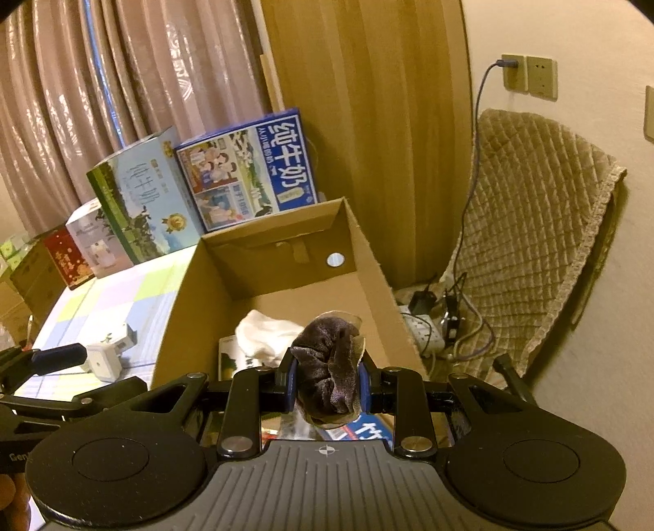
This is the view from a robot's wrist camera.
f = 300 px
Hey, which is nearer the camera, point (372, 143) or point (193, 153)?
Out of point (372, 143) and point (193, 153), closest to the camera is point (193, 153).
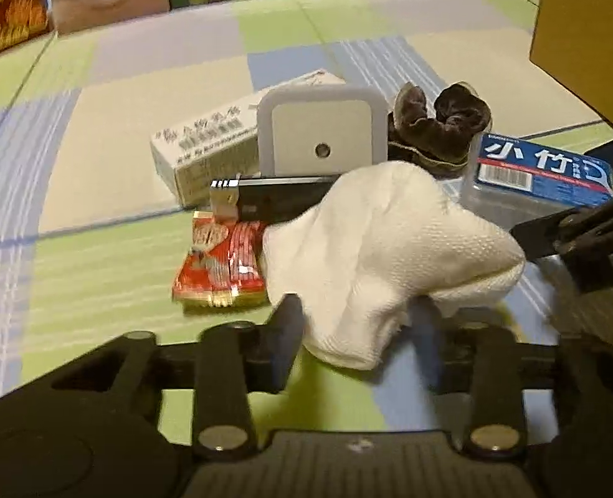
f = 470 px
Hey, which is nearer the camera, the brown scrunchie at (441, 127) or point (601, 406)?
Out of the brown scrunchie at (441, 127) and point (601, 406), closest to the camera is point (601, 406).
